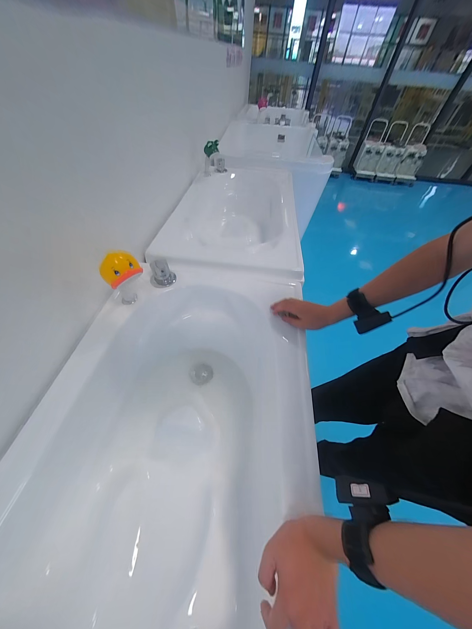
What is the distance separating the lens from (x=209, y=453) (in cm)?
57.1

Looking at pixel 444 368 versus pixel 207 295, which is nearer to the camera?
pixel 444 368

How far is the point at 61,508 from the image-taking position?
413 mm

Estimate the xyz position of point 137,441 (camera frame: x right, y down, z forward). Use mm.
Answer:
(-259, 334, 546)

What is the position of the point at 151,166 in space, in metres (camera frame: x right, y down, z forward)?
(-0.493, -0.866, 1.219)

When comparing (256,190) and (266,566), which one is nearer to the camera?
(266,566)

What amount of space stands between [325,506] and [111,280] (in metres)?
0.693

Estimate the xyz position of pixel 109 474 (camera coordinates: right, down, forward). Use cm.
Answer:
(-29.4, 37.0, 48.1)

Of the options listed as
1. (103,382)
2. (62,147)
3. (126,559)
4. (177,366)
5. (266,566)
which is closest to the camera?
(266,566)

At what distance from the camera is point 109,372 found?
58.6 cm

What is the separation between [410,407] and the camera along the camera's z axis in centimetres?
34.0

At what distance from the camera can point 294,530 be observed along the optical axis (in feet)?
0.993

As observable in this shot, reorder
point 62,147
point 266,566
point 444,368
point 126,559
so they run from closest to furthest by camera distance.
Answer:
point 266,566
point 444,368
point 126,559
point 62,147

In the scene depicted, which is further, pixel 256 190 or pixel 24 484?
pixel 256 190

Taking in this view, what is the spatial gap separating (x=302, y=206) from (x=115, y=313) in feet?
4.996

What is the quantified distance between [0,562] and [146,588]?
9.46 inches

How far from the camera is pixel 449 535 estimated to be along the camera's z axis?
0.201 meters

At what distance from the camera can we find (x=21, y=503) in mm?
390

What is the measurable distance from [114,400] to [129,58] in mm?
1183

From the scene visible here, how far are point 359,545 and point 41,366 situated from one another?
94.8 centimetres

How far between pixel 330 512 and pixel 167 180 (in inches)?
66.12

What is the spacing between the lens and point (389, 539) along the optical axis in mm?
228

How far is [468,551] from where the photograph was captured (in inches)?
7.22
